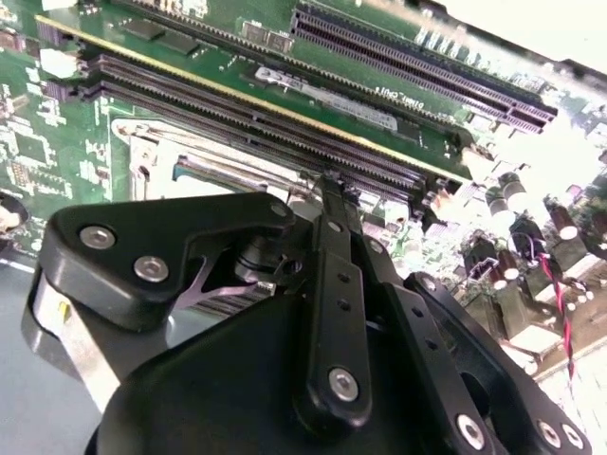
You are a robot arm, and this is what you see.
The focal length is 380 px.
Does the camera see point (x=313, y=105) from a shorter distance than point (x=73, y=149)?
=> yes
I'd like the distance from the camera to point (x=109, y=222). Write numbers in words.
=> eight centimetres
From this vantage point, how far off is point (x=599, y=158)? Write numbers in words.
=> thirteen centimetres
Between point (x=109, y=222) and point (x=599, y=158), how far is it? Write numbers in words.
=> sixteen centimetres
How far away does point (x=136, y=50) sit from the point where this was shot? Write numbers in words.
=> ten centimetres
